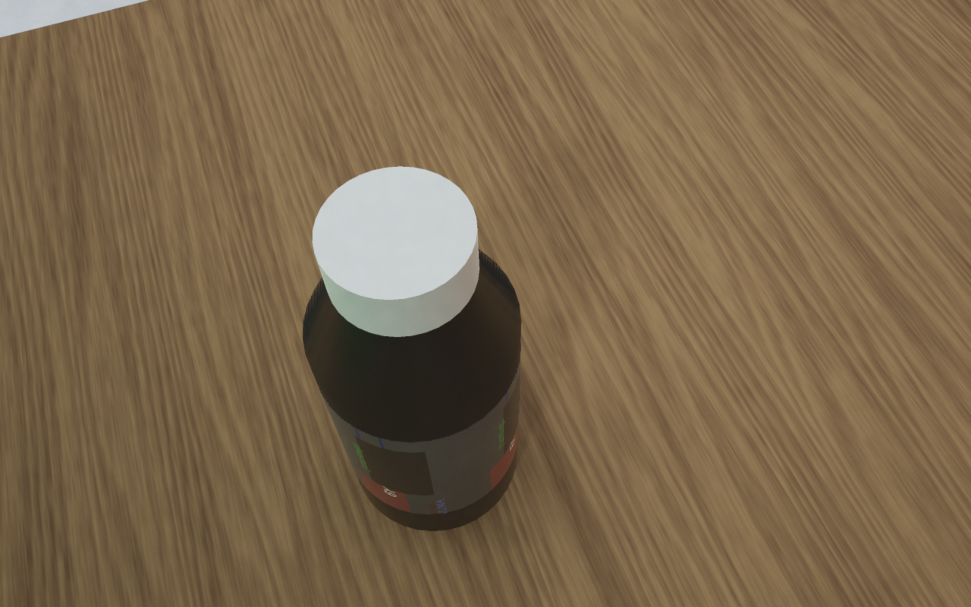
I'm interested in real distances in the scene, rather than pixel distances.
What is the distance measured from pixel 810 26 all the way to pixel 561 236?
145 millimetres

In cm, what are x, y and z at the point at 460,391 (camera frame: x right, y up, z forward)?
(-0.5, -1.8, 16.8)

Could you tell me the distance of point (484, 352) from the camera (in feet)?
0.552

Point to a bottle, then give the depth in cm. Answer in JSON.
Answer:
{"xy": [416, 347], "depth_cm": 16.0}

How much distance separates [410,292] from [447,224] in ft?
0.052

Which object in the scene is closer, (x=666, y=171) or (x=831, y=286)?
(x=831, y=286)

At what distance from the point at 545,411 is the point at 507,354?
0.080 meters

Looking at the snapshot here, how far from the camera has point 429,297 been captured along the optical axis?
0.486ft

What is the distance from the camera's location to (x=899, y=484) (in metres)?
0.236

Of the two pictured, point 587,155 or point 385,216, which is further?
point 587,155

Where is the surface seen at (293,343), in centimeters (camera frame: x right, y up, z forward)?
(-6.0, -1.2, 26.4)

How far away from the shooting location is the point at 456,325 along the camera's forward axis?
0.161 metres

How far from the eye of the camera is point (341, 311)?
0.157 m

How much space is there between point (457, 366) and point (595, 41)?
20.9 centimetres

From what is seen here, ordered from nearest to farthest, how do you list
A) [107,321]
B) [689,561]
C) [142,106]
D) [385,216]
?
[385,216] → [689,561] → [107,321] → [142,106]

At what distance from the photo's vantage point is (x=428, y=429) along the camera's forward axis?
6.80 inches

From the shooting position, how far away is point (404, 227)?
15.4cm

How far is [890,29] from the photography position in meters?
0.333
